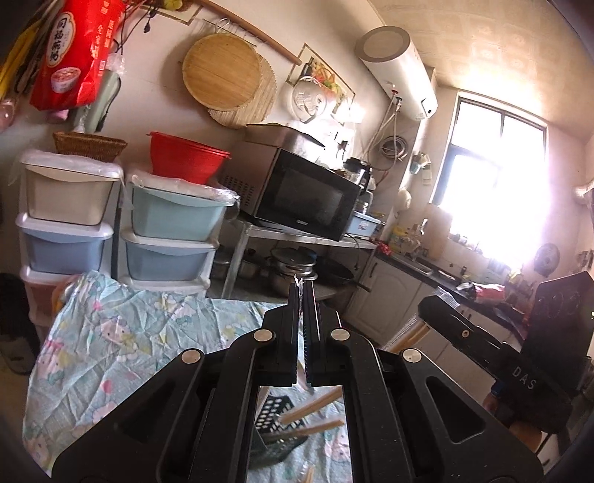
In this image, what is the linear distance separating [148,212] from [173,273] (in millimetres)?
228

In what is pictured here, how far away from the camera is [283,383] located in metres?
0.064

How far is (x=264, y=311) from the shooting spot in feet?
2.185

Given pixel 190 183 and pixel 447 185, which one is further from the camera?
pixel 447 185

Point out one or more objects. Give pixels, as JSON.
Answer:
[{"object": "black basket", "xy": [277, 438]}]

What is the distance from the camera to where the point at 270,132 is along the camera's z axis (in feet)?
2.624

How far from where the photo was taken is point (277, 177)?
2.497 feet

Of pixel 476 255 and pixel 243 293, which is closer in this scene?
pixel 243 293

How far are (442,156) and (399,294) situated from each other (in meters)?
1.388

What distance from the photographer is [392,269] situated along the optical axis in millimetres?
1539

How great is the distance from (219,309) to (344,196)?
2.046 ft

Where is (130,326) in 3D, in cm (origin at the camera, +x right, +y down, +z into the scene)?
(-36.4, 19.5, 37.8)

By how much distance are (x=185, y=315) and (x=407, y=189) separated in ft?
6.596

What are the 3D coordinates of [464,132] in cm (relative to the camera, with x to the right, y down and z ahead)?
(175.8, -108.4, 172.1)

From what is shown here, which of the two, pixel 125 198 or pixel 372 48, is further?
pixel 372 48

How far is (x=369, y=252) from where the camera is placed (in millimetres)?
1613

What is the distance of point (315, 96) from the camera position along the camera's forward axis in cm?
107.1

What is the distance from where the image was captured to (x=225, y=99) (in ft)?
2.598
